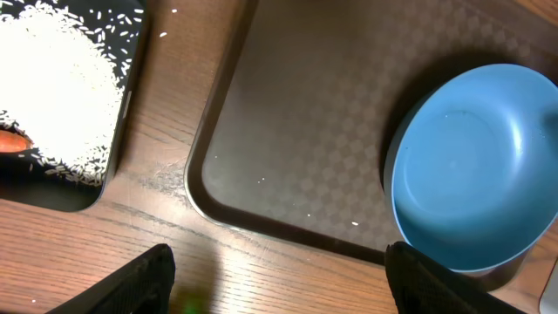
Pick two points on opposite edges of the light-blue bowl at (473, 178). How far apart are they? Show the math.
Real size ~ 20.1 cm
Edges: (471, 71), (471, 271)
Size in pixels = 271 - 71 = 200 px
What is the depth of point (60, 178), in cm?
24.9
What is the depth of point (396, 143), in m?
0.27
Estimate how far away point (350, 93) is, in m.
0.28
